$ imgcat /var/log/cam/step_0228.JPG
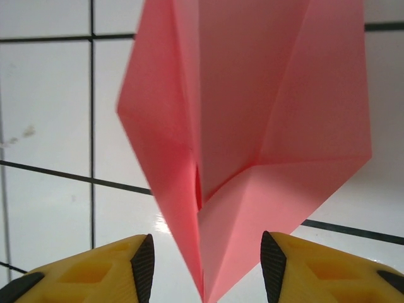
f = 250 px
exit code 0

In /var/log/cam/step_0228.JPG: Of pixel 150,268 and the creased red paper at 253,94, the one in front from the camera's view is pixel 150,268.
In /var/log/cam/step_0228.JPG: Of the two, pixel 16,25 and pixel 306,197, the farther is pixel 16,25.
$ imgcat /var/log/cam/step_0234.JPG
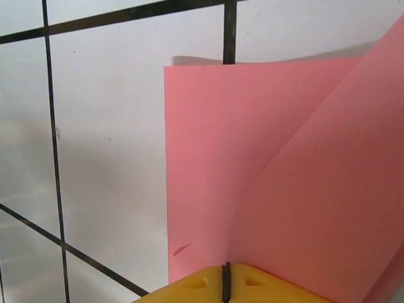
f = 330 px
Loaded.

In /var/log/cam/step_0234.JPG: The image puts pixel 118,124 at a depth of 12.1 cm.
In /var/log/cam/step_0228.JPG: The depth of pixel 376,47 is 11.5 cm.
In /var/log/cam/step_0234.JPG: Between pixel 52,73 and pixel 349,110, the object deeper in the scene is pixel 52,73.
